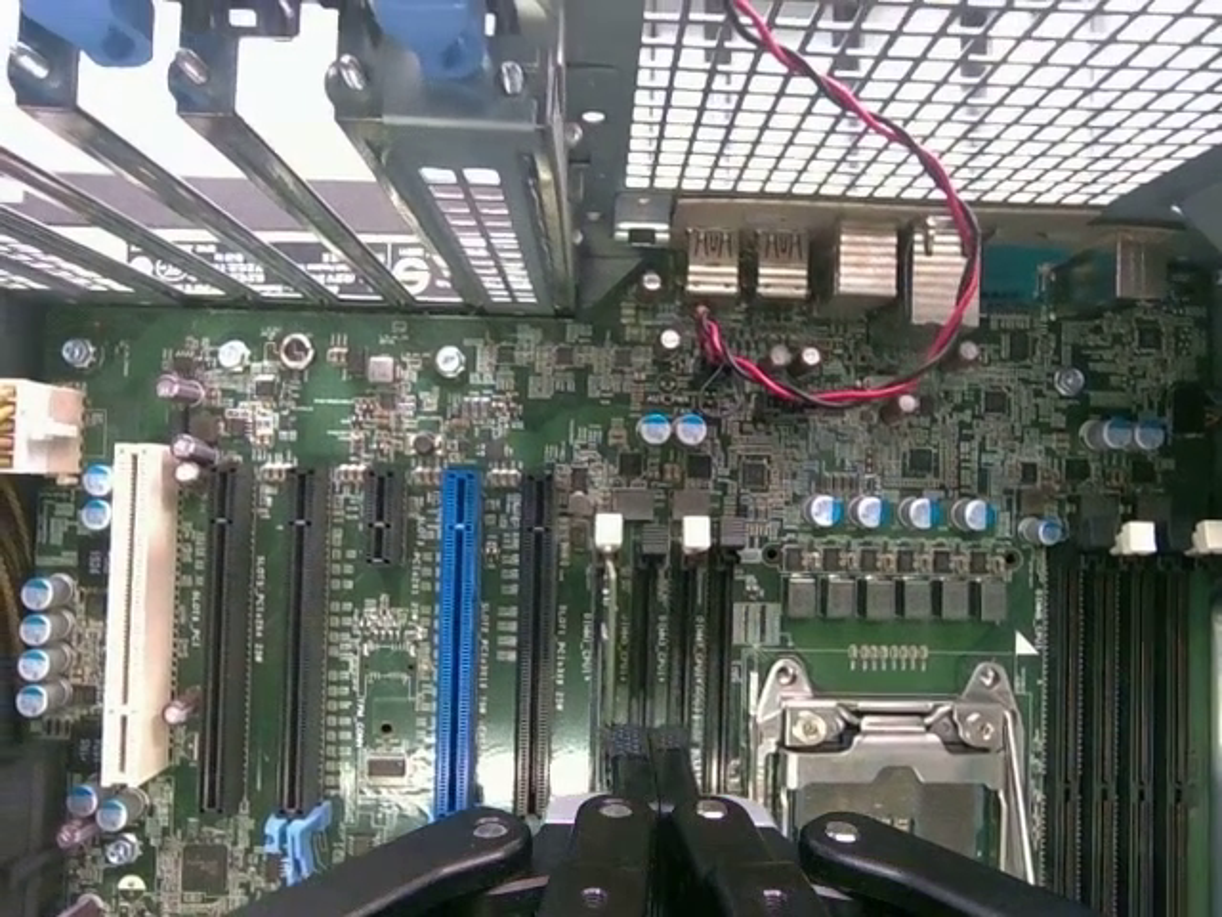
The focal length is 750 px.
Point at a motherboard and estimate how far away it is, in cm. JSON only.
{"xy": [447, 549], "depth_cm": 19.4}
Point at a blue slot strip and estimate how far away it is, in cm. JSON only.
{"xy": [461, 482], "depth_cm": 19.4}
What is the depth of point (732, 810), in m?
0.10
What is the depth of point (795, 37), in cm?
10.8
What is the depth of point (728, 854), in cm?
8.7
